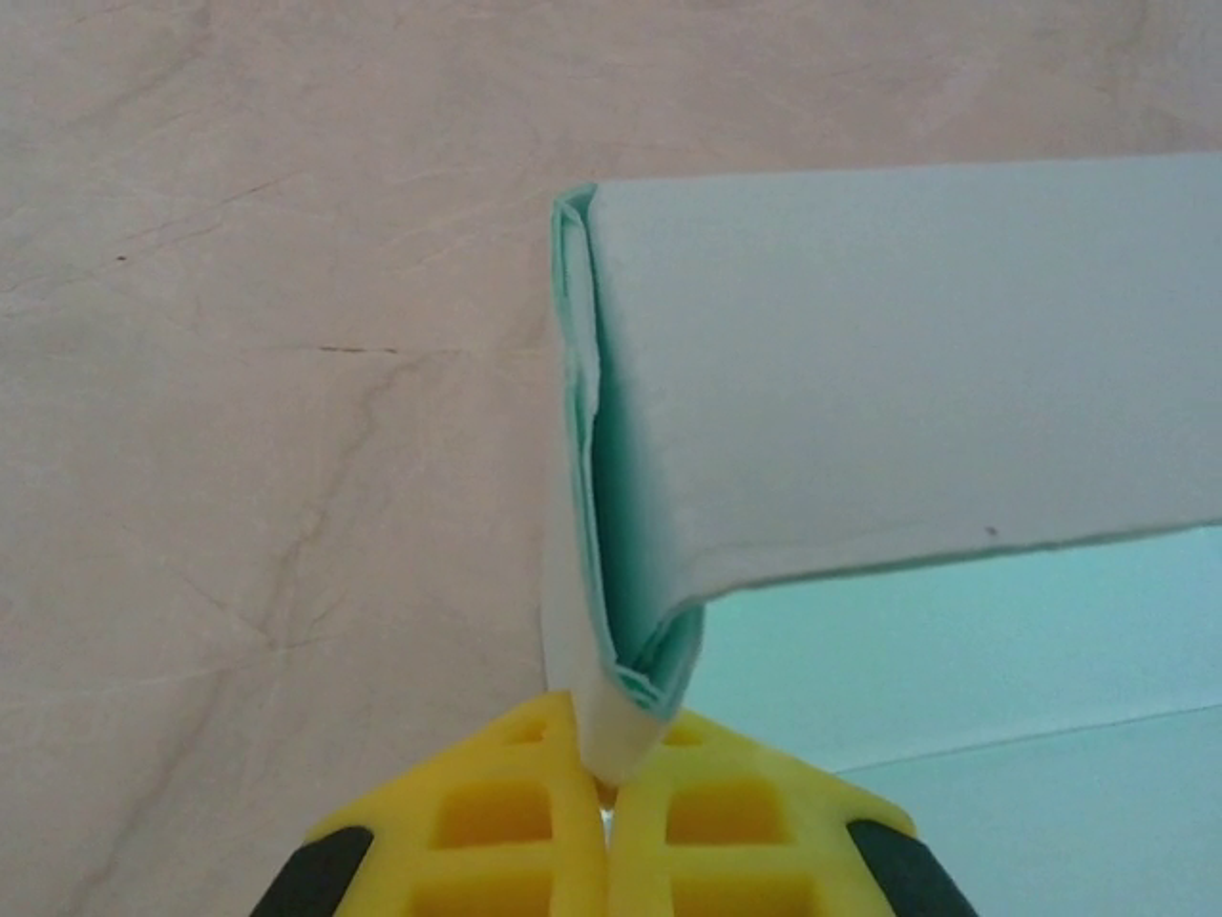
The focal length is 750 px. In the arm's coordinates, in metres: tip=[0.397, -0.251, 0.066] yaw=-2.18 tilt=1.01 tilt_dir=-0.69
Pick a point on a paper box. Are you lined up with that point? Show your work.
Paper box: pixel (867, 400)
Spot straight below the gripper: (606, 744)
Error right in the picture ≈ 0.012 m
Error up in the picture ≈ 0.012 m
Picture right, in the arm's axes = (cos(yaw), sin(yaw)) = (cos(-2.18), sin(-2.18)) = (-0.572, -0.820)
Picture up, in the arm's axes = (-sin(yaw), cos(yaw)) = (0.820, -0.572)
Move = error right · picture right + error up · picture up = 0.012 · (-0.572, -0.820) + 0.012 · (0.820, -0.572) = (0.003, -0.017) m
New position = tip + move = (0.397, -0.251) + (0.003, -0.017) = (0.400, -0.268) m
Distance to move = √(0.003² + (-0.017)²) = 0.017 m
Lined up (within 0.02 m)? 0.017 < 0.02, so yes
